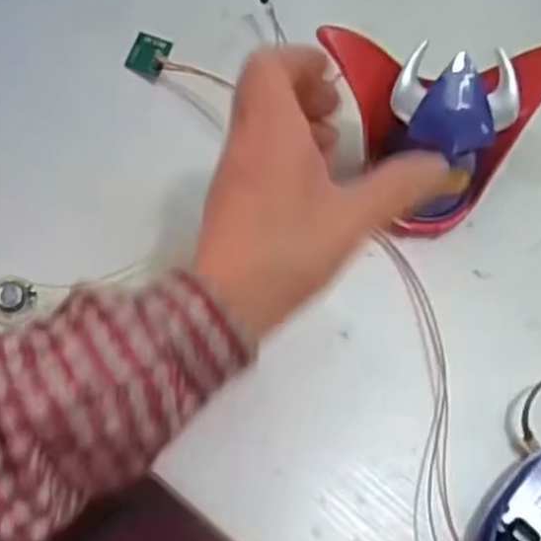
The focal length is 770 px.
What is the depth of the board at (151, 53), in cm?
45.1
